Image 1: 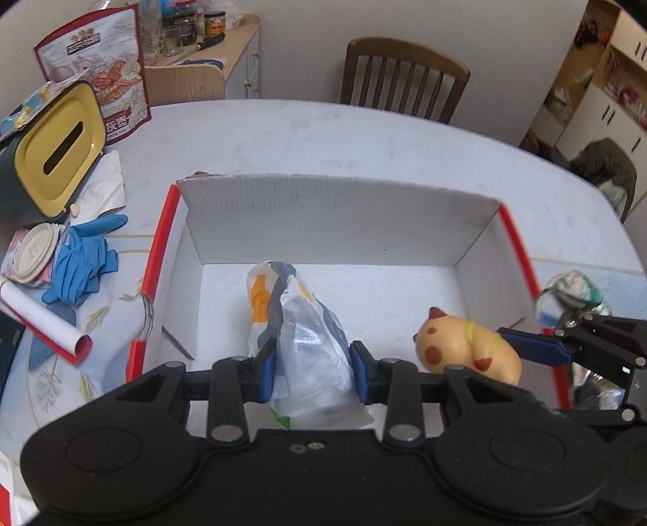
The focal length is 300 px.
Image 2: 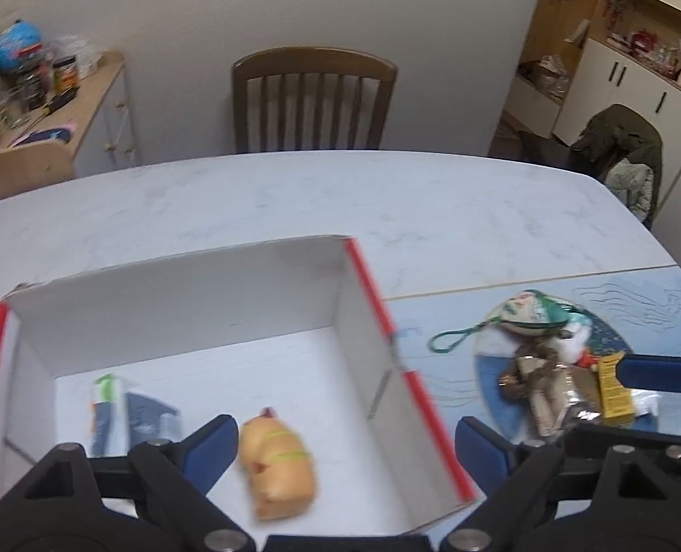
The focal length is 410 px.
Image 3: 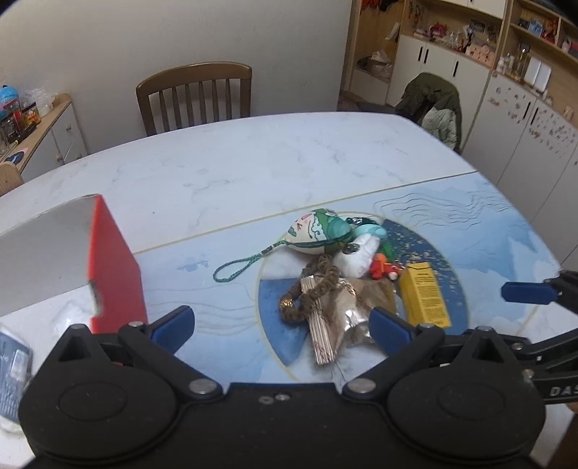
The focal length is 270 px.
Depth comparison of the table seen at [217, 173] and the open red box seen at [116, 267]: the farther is the table.
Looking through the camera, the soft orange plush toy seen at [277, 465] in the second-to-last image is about 0.23 meters away.
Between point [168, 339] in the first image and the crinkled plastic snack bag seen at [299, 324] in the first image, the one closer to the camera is the crinkled plastic snack bag seen at [299, 324] in the first image.
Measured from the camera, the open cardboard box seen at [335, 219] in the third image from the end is 0.24 meters away.
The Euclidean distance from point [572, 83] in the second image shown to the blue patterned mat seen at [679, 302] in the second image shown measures 2.34 meters.
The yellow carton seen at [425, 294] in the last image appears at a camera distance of 0.23 meters.
